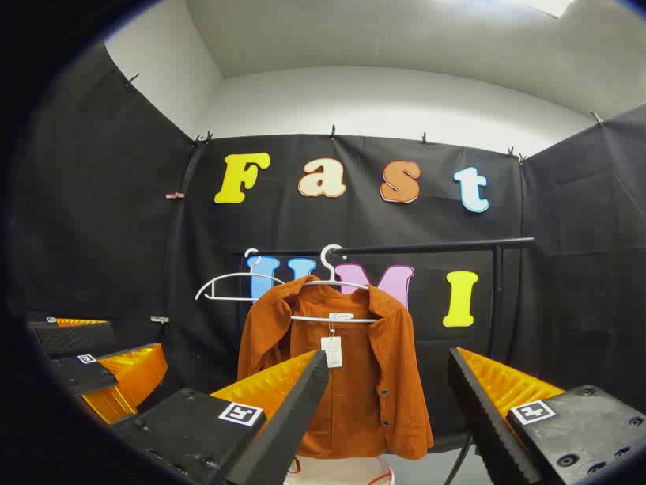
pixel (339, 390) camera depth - 55.1 cm
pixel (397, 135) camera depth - 128.6 cm
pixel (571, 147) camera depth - 75.9 cm
